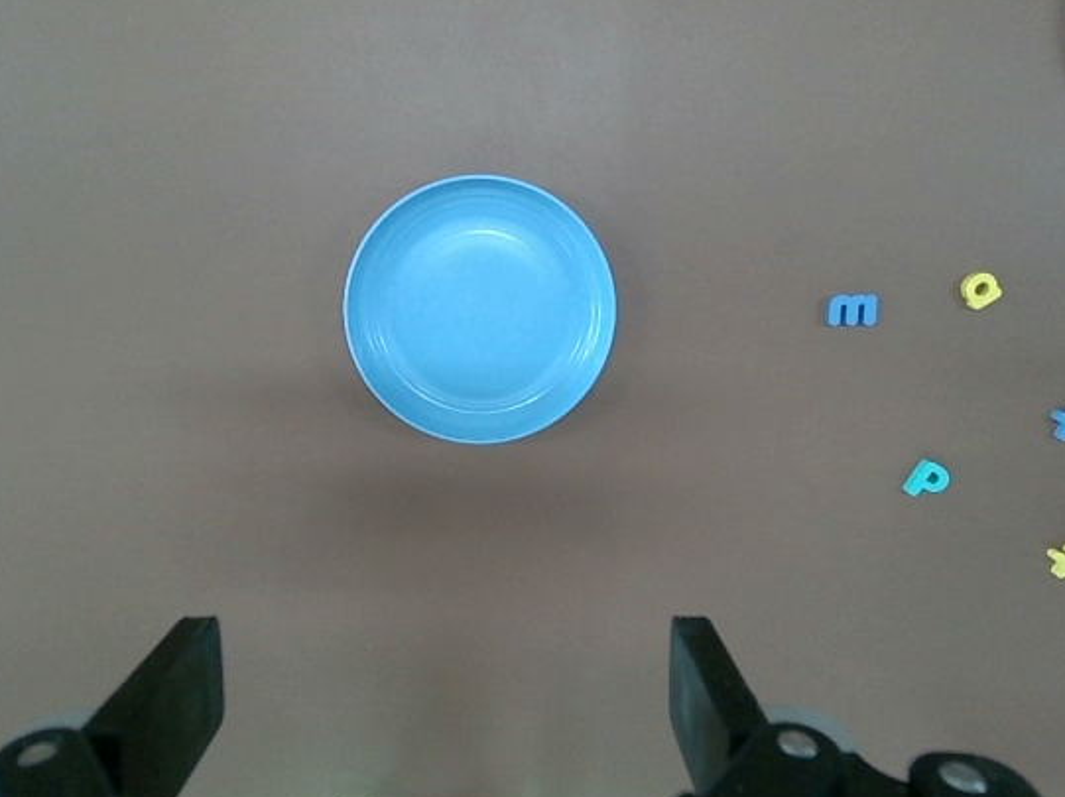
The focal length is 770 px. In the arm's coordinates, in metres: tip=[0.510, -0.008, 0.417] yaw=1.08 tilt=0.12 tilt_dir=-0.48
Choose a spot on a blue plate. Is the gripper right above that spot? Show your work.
Blue plate: at (479, 307)
Spot straight below the gripper: (481, 313)
Gap right in the image ≈ -0.001 m
Gap up in the image ≈ 0.004 m
Image right, in the arm's axes = (cos(yaw), sin(yaw)) = (cos(1.08), sin(1.08)) = (0.471, 0.882)
Image up, in the arm's axes = (-sin(yaw), cos(yaw)) = (-0.882, 0.471)
Move = gap right × image right + gap up × image up = -0.001 × (0.471, 0.882) + 0.004 × (-0.882, 0.471) = (-0.004, 0.001) m
Target = tip + move = (0.510, -0.008) + (-0.004, 0.001) = (0.506, -0.007) m
Distance to move = √((-0.004)² + 0.001²) = 0.004 m
Lined up (within 0.02 m)? 0.004 < 0.02, so yes
